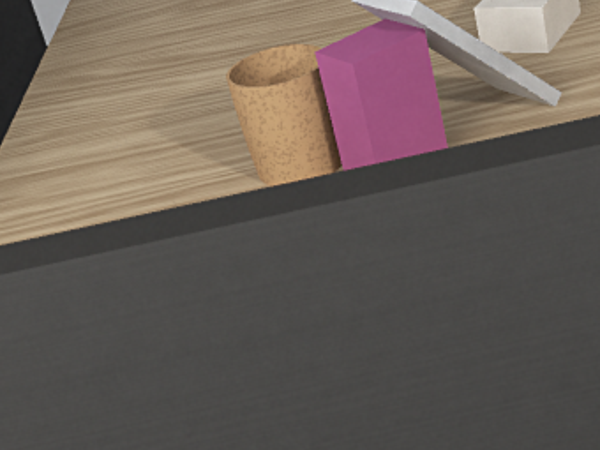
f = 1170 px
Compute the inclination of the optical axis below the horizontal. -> About 29°.
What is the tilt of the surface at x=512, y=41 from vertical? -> About 0°.
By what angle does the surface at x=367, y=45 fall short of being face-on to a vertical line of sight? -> About 1°.
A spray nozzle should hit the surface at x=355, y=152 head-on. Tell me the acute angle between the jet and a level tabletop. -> About 0°.
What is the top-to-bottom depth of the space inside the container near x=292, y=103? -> About 8.4 cm.
